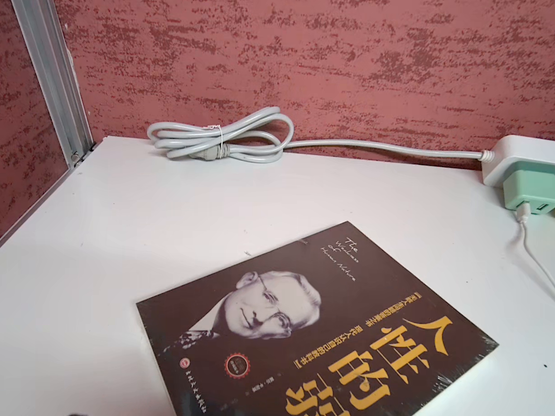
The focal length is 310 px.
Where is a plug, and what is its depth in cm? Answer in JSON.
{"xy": [533, 185], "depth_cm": 32.4}
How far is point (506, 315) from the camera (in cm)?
24.4
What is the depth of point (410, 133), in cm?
40.7
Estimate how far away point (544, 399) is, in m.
0.198
